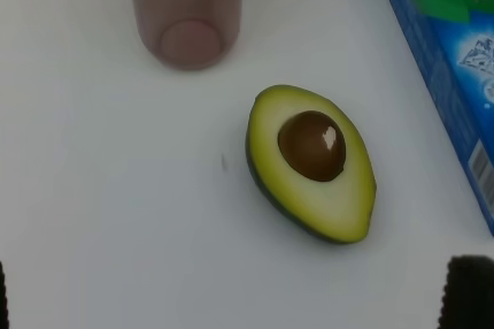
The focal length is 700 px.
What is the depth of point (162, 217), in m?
0.371
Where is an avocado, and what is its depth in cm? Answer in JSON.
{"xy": [309, 163], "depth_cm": 34.7}
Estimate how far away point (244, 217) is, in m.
0.373
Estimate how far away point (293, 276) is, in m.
0.356
